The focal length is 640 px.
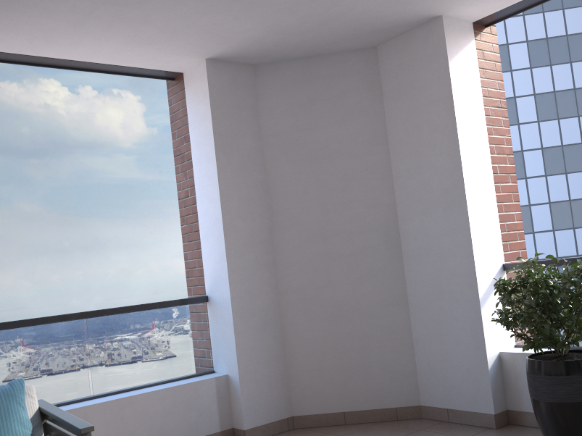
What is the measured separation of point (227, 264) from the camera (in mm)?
4792

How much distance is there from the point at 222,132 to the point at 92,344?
1.82 meters

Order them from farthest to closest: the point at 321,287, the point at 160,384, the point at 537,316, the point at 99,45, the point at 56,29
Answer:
1. the point at 321,287
2. the point at 160,384
3. the point at 99,45
4. the point at 56,29
5. the point at 537,316

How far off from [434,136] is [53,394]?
10.4 ft

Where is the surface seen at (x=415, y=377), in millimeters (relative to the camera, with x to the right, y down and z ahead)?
(949, 1216, 4875)

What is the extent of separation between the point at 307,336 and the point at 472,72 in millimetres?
2337

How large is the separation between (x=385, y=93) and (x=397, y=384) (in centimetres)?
225

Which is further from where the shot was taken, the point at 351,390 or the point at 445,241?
the point at 351,390

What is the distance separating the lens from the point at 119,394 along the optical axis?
4.48 metres

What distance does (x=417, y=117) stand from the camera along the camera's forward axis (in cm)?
478

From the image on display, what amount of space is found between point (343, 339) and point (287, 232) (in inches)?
37.0

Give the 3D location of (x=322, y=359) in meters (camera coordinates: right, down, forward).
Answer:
(0.25, 1.10, 4.97)

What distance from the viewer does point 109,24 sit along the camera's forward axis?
4.09 metres

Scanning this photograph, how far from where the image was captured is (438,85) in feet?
15.2

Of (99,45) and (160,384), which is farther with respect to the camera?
(160,384)

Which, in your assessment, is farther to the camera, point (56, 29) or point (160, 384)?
point (160, 384)

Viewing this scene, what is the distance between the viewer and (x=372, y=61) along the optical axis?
508 centimetres

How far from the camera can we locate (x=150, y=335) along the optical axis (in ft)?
15.5

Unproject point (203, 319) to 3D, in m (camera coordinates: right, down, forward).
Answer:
(-0.68, 0.79, 5.00)

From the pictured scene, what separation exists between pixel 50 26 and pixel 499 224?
10.9 ft

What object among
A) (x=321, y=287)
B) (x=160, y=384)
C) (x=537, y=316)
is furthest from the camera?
(x=321, y=287)

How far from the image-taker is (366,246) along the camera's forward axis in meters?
4.99

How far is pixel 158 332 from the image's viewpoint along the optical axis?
4.76m
